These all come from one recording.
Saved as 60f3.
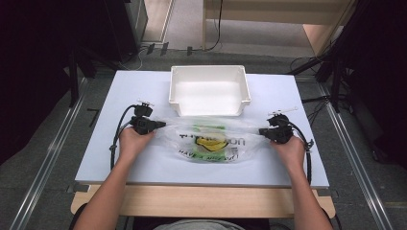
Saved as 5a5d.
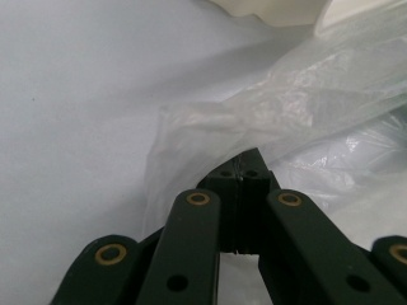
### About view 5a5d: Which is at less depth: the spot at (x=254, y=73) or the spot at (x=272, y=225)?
spot at (x=272, y=225)

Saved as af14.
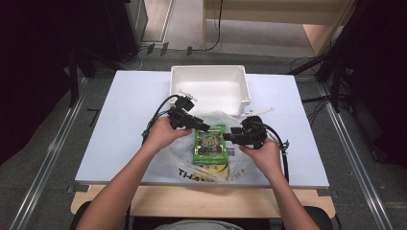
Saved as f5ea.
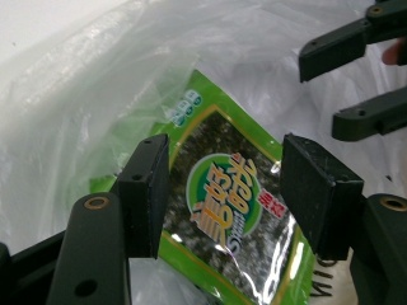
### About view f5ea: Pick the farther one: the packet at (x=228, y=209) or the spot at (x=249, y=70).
spot at (x=249, y=70)

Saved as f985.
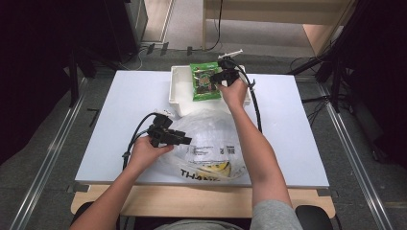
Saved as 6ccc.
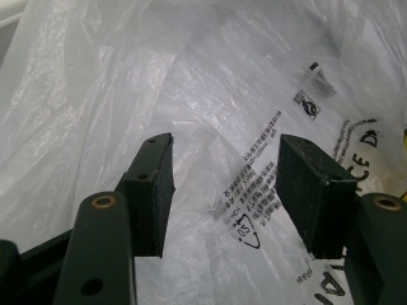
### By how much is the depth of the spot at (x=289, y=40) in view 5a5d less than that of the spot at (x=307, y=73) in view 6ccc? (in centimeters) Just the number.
7.5

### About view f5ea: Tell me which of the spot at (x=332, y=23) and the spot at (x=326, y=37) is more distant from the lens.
spot at (x=332, y=23)

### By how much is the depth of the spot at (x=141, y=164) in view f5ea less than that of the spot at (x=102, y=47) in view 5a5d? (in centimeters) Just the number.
2.8

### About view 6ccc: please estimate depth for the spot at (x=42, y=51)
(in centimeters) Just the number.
13.3

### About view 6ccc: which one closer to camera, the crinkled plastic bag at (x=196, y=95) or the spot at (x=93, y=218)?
spot at (x=93, y=218)

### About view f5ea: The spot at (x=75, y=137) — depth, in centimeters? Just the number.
14.9

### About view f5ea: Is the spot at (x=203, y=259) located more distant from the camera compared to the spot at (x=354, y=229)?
Yes.

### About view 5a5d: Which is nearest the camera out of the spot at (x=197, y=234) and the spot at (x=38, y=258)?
spot at (x=197, y=234)

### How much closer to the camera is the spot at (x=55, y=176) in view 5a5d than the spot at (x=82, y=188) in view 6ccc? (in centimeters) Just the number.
2.8

